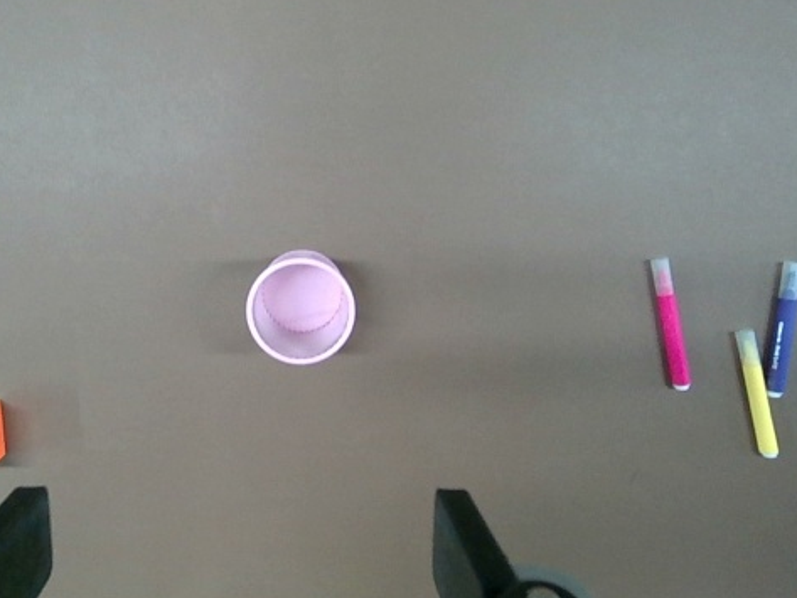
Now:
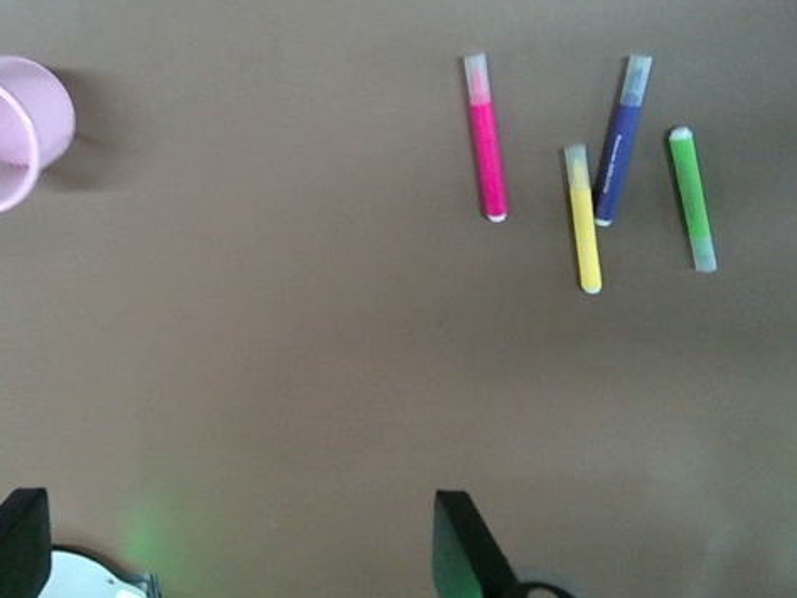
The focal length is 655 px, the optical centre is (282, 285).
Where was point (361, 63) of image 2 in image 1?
[570, 262]
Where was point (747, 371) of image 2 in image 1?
out of view
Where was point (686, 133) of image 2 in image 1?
out of view
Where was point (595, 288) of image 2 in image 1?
[772, 453]
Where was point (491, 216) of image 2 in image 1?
[676, 386]
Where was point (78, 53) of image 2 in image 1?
[356, 249]
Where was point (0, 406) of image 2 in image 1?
[237, 542]
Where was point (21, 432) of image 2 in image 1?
[250, 568]
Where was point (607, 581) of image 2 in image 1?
out of view
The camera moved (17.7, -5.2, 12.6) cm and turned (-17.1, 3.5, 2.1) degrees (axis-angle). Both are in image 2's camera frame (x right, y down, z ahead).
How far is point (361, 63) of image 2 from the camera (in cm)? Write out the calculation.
In image 1: (570, 262)
Lens distortion: small
Corrected for the turn = (570, 262) rotated by (17.1, -3.5, -2.1) degrees = (534, 51)
Shift in x = 534 - 361 = 173 px
Pixels from centre = 534 - 282 = 252 px
Depth = (focal length * move right - pixels from centre * move ahead) / shift = (655 * 17.7 - 252 * 12.6) / 173 = (11593.5 - 3175.2) / 173 = 8418.3 / 173 = 48.7 cm
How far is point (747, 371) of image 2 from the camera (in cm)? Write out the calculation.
In image 1: out of view, so can't triangulate
Depth by eye: about 60.6 cm
